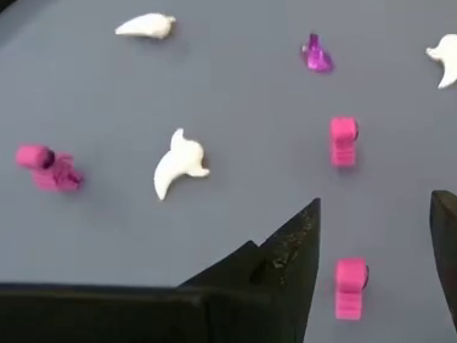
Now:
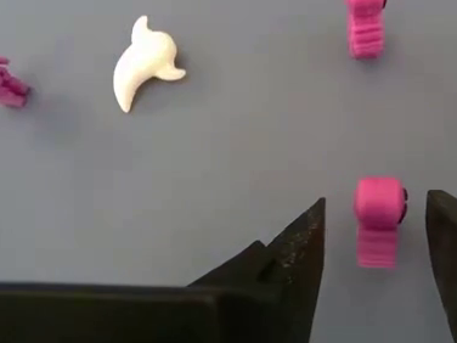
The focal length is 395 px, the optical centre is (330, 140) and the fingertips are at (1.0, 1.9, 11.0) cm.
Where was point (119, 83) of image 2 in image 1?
[158, 178]
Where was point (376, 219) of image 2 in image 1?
[348, 285]
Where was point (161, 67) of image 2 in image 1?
[191, 167]
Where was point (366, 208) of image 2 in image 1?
[341, 278]
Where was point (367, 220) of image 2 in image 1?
[342, 286]
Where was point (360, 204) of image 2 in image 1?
[337, 275]
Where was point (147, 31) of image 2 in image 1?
[183, 140]
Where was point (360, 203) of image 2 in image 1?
[337, 275]
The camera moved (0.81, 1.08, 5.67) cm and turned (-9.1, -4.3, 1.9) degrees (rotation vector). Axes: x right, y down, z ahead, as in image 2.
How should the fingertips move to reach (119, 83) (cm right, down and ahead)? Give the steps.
Match in image 1: (158, 178)
Lens distortion: small
Without the rotation = (158, 178) rotated by (9.1, 4.3, -1.9) degrees = (193, 120)
Disparity in x = 193 - 119 = 74 px
Pixels from centre = 193 - 330 = -137 px
Depth = (focal length * move right - pixels from centre * move ahead) / disparity = (395 * 0.81 - (-137) * 5.67) / 74 = (319.95 - (-776.79)) / 74 = 1096.74 / 74 = 14.8 cm
Right of the camera = (x - centre x) * depth / focal length = (119 - 330) * 14.8 / 395 = -7.9 cm
Down from the camera = (y - centre y) * depth / focal length = (83 - 140) * 14.8 / 395 = -2.1 cm
From the fingertips = (right, down, depth) - fingertips = (-7.9, -2.1, 14.8) - (1.0, 1.9, 11.0) = (-8.9, -4.0, 3.8) cm
Is that point where the fingertips would close? no
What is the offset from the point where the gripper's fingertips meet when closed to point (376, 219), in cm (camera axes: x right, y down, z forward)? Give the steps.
Match in image 1: (348, 285)
Lens distortion: small
Without the rotation = (348, 285) rotated by (9.1, 4.3, -1.9) degrees = (380, 217)
Disparity in x = 380 - 376 = 4 px, too small to triangulate
Depth by eye ≈ 9.2 cm
Right of the camera = (x - centre x) * depth / focal length = (376 - 330) * 9.2 / 395 = 1.1 cm
Down from the camera = (y - centre y) * depth / focal length = (219 - 140) * 9.2 / 395 = 1.8 cm
From the fingertips = (right, down, depth) - fingertips = (1.1, 1.8, 9.2) - (1.0, 1.9, 11.0) = (0.1, -0.1, -1.8) cm
Is that point where the fingertips would close? yes
